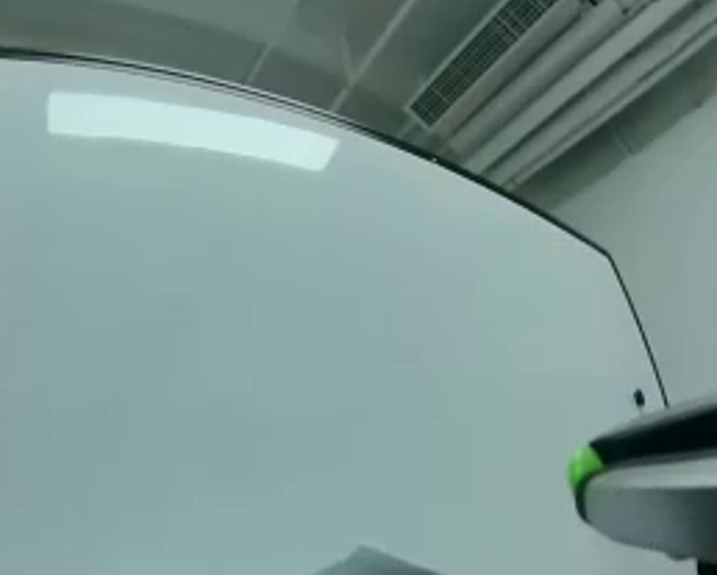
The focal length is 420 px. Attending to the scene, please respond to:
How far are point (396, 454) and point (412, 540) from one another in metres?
0.061

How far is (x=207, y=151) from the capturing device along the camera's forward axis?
0.346 metres

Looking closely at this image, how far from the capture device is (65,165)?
0.258 meters

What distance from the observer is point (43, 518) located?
0.445 feet

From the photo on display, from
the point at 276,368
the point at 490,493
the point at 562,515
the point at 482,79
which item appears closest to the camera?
the point at 276,368

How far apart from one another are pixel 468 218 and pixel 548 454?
287 millimetres

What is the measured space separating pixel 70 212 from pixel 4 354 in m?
0.112

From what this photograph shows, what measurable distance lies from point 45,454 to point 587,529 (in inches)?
19.81

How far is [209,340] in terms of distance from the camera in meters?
0.247

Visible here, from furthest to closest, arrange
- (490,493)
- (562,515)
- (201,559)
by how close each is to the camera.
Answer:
(562,515), (490,493), (201,559)

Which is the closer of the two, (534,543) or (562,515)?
(534,543)

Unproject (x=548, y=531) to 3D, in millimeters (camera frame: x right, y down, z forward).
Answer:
(192, 210, 356)

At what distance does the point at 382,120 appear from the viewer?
243.8 centimetres

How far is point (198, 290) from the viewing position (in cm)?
26.3

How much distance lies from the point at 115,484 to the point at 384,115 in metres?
2.463

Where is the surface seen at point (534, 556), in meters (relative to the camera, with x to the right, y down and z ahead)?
(0.171, 0.220, 0.330)

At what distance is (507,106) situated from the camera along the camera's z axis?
197.2 cm

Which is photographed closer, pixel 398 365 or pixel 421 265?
pixel 398 365

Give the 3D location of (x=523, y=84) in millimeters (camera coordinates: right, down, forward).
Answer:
(732, -881, 1896)

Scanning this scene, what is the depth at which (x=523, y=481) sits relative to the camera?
36.4 cm

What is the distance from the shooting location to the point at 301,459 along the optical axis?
0.785ft

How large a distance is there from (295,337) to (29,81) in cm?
31.2
